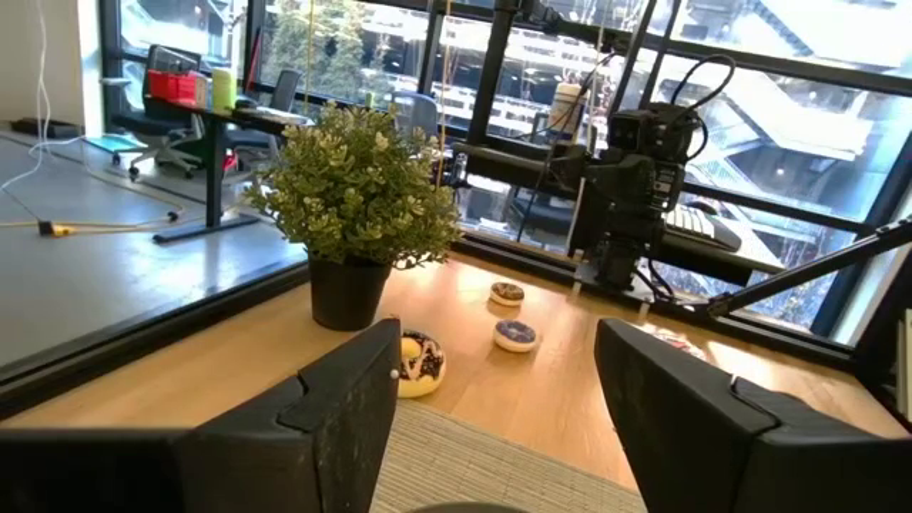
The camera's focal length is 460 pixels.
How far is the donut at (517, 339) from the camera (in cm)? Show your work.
Real size ≈ 5.1 cm
Edges: (493, 336), (537, 336)
Size in the image = 537 − 493 = 44 px
Depth = focal length × real size ÷ size in the image = 460 × 5.1 ÷ 44 = 53.3 cm
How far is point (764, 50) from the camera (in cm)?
274.7
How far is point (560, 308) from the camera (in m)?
0.66
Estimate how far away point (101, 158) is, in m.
3.27
